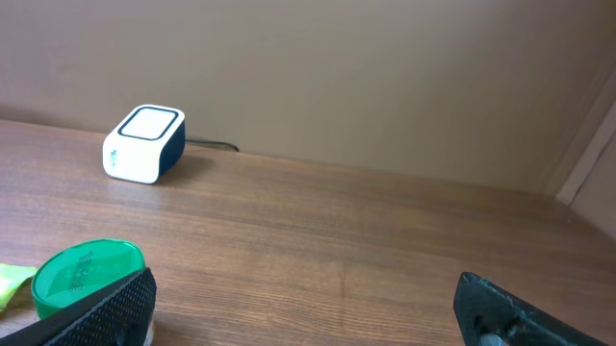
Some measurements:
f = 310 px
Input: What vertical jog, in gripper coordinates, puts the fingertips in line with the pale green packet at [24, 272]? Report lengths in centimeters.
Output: down 12.6 centimeters
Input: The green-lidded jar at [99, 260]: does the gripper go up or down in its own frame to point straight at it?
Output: down
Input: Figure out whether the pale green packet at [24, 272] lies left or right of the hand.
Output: left
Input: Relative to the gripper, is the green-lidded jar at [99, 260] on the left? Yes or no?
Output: yes
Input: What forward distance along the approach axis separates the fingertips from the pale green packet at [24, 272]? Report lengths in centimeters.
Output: 14.1 centimeters
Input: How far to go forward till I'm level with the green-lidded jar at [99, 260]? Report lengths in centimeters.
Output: 10.2 centimeters
